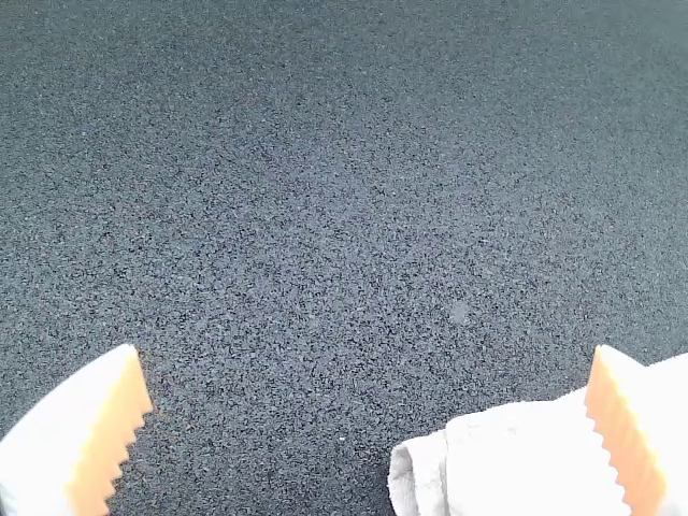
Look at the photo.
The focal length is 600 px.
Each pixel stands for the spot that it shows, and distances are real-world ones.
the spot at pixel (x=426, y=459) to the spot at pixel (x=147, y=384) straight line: 14.1 cm
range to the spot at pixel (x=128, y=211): 31.4 cm
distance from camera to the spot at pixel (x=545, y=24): 51.2 cm
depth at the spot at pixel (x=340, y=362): 30.4 cm
